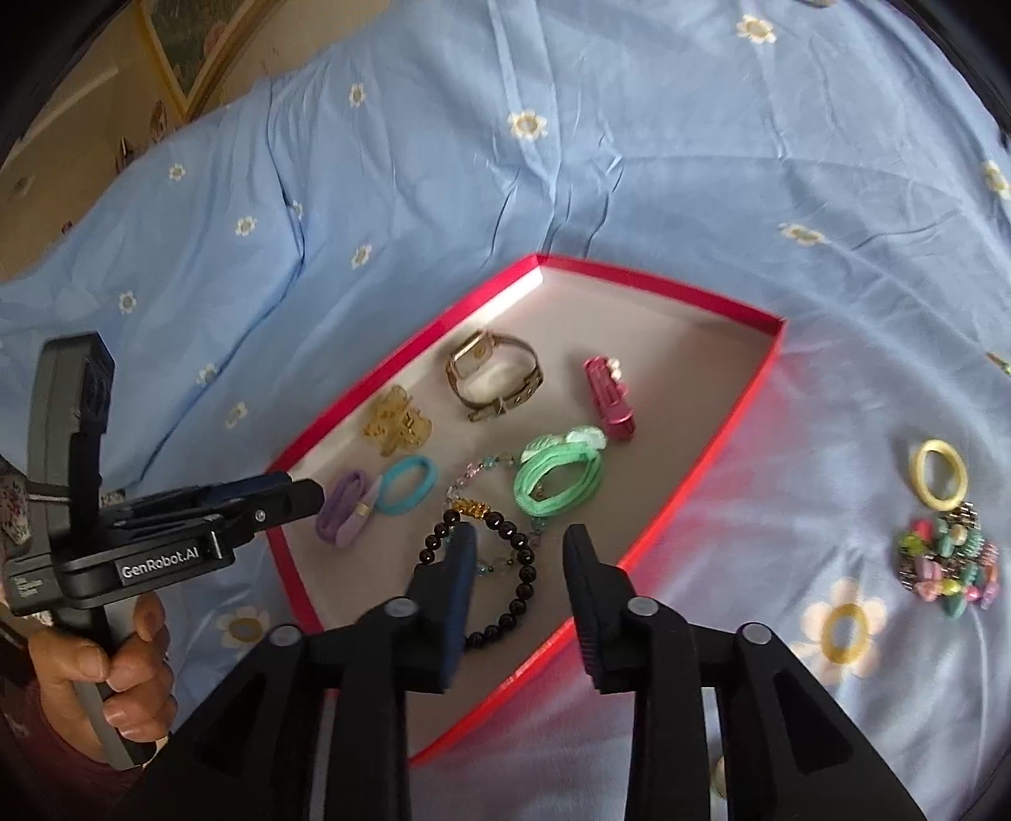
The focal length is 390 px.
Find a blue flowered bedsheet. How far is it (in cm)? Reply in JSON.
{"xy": [791, 158], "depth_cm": 24.0}
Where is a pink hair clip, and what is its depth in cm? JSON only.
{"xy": [601, 372], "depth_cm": 21.4}
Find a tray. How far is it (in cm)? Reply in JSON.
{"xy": [696, 354], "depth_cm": 21.0}
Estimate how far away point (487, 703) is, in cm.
10.9
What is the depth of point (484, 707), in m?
0.109
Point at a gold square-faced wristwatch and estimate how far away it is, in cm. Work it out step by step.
Position in the image: (475, 352)
Endpoints: (455, 393), (532, 348)
Size in the image = √((532 − 455)² + (393 − 348)²) = 89 px
Physical size ≈ 6.1 cm
Depth = focal length × physical size / size in the image = 390 × 6.1 / 89 = 26.7 cm
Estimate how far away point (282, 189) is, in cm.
59.0
